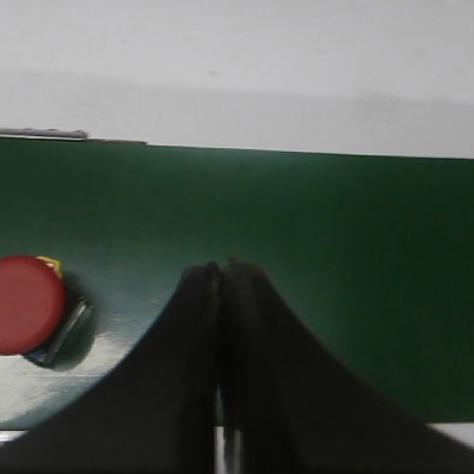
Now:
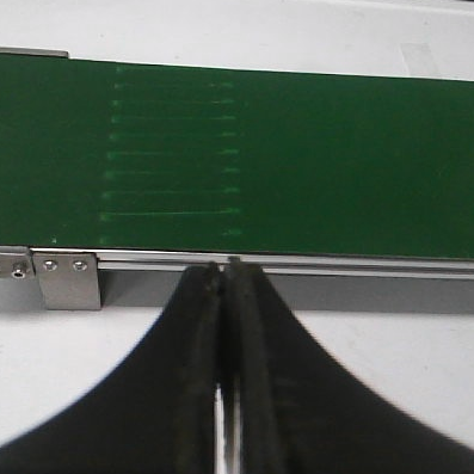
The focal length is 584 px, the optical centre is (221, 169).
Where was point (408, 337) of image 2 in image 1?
hidden
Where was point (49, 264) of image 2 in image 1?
hidden
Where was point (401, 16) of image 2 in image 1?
out of view
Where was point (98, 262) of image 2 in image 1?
hidden
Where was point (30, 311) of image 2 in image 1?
hidden
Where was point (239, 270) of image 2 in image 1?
on the gripper
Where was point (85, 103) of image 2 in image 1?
[108, 209]
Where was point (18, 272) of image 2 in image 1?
hidden
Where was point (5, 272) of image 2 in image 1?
hidden
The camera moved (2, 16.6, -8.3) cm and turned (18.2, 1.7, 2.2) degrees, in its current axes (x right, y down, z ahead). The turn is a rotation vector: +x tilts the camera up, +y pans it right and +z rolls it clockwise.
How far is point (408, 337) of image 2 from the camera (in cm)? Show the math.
Same point in image 1: hidden, so can't triangulate
Depth by eye ≈ 37.7 cm
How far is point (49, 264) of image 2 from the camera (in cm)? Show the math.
Same point in image 1: hidden, so can't triangulate
Depth by eye ≈ 31.8 cm
